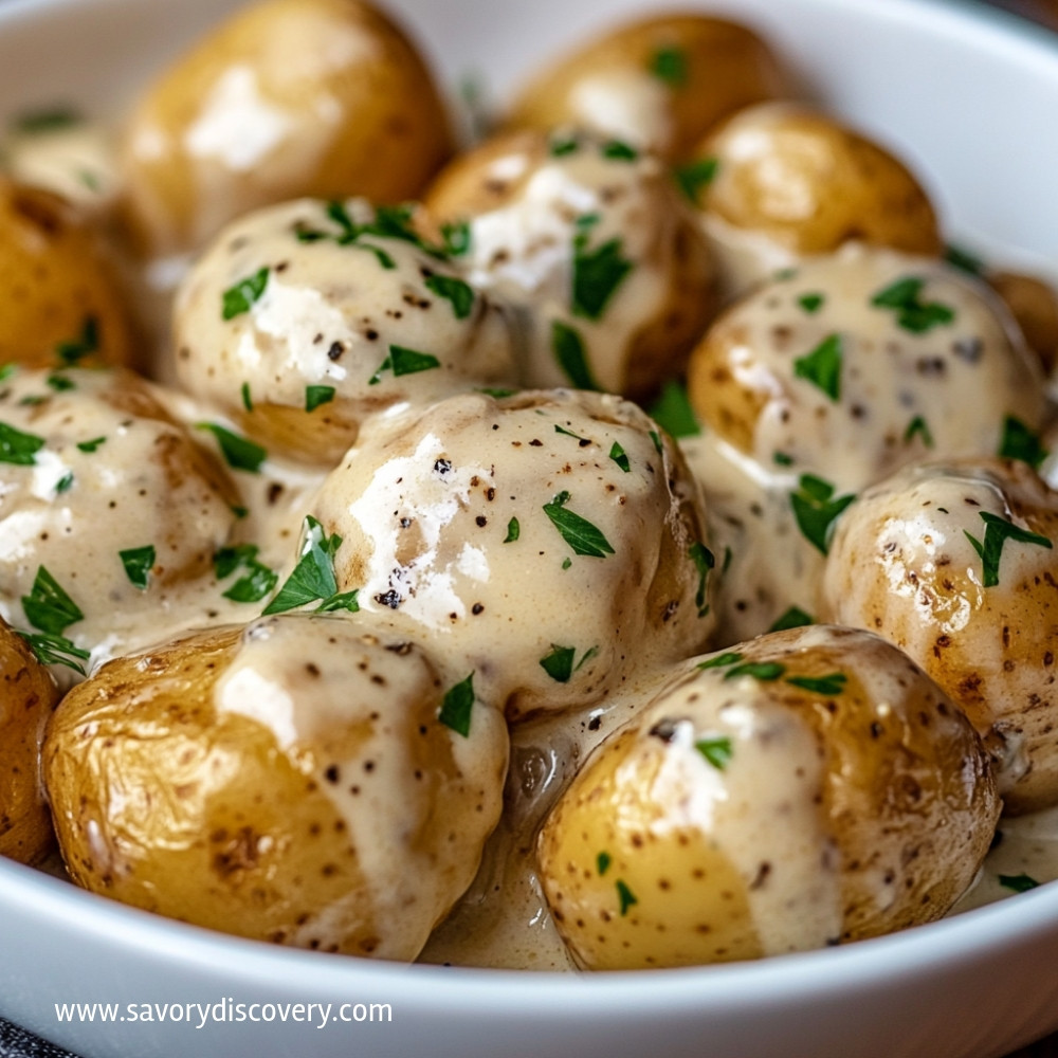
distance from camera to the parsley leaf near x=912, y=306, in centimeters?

Roughly 29.7 cm.

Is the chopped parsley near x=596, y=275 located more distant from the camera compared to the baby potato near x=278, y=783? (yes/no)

Yes.

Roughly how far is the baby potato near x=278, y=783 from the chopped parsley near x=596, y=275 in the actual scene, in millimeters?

Roughly 90 mm.

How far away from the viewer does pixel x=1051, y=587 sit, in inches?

Roughly 10.2 in.

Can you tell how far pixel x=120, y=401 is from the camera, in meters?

Roughly 0.281 m.

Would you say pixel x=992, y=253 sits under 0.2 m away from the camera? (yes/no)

No.

